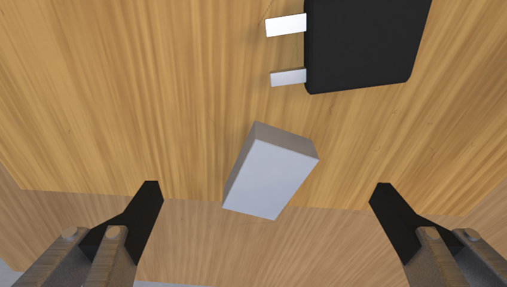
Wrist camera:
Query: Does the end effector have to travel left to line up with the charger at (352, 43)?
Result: nope
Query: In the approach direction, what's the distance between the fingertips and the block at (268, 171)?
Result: The block at (268, 171): 1.6 centimetres.
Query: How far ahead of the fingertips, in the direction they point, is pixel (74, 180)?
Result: About 3.7 centimetres, forward only.
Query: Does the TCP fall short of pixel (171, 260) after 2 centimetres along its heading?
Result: yep
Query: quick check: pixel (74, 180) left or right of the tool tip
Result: Left.
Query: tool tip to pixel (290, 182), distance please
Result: 2.4 centimetres from the fingertips.
